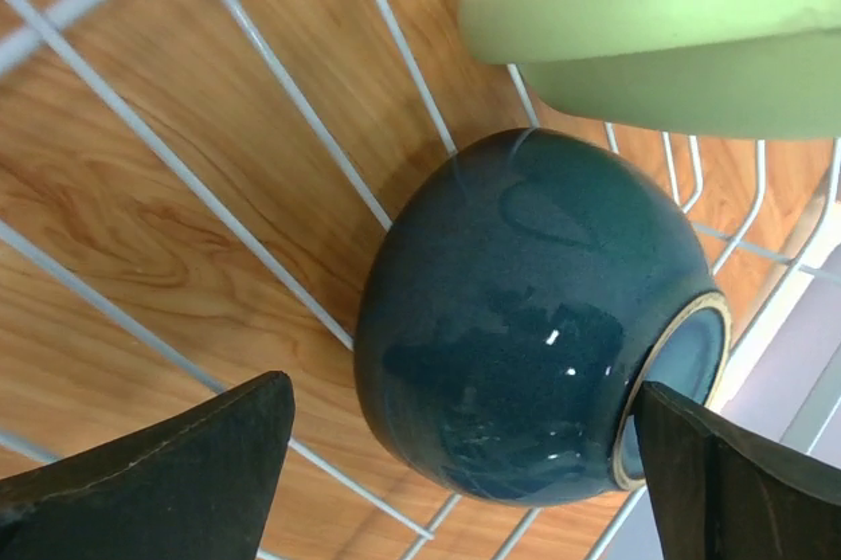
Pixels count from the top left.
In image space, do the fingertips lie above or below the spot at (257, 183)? below
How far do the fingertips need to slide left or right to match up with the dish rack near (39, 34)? left 3.2 inches
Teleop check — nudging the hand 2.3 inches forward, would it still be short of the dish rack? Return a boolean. false
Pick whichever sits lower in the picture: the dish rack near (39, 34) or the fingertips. the fingertips
